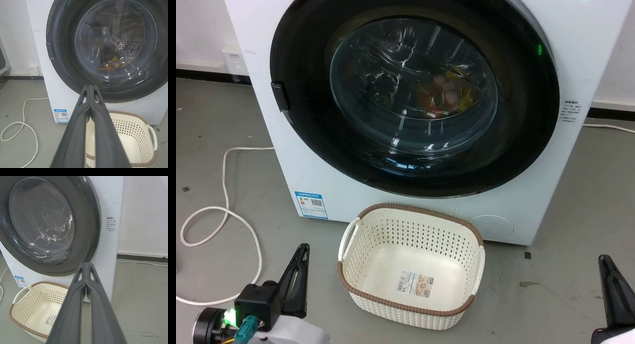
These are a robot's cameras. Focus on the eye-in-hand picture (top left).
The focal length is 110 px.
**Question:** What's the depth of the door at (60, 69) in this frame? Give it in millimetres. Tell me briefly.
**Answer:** About 466 mm from the camera.

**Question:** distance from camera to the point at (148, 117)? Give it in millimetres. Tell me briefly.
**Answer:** Roughly 602 mm.

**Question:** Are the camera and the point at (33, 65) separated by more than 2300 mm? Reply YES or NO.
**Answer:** NO

